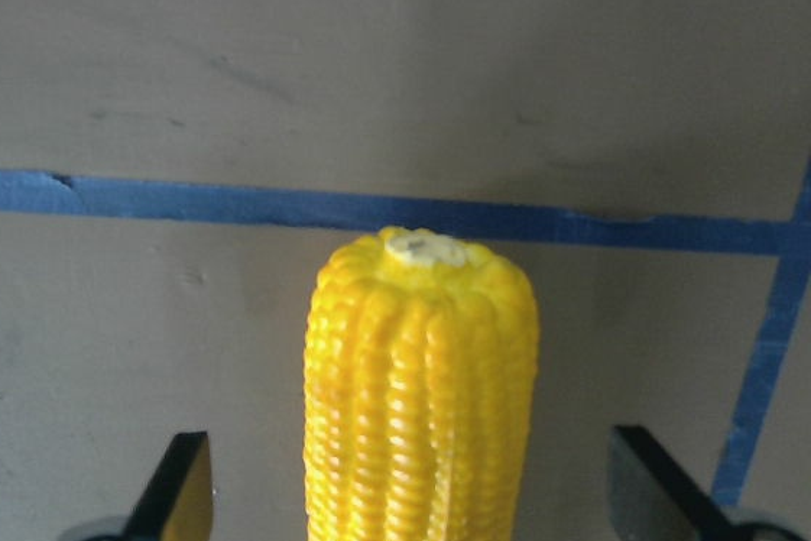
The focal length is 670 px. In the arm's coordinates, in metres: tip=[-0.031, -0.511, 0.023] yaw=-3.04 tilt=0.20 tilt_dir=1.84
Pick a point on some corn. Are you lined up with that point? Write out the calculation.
Corn: pixel (421, 355)
Where the gripper would land: (403, 446)
Error right in the picture ≈ 0.001 m
Error up in the picture ≈ 0.036 m
Picture right, in the arm's axes = (cos(yaw), sin(yaw)) = (cos(-3.04), sin(-3.04)) = (-0.995, -0.101)
Picture up, in the arm's axes = (-sin(yaw), cos(yaw)) = (0.101, -0.995)
Move = error right × picture right + error up × picture up = 0.001 × (-0.995, -0.101) + 0.036 × (0.101, -0.995) = (0.003, -0.036) m
New position = tip + move = (-0.031, -0.511) + (0.003, -0.036) = (-0.028, -0.547) m
Distance to move = √(0.003² + (-0.036)²) = 0.036 m
Lined up (within 0.02 m)? 0.036 ≥ 0.02, so no
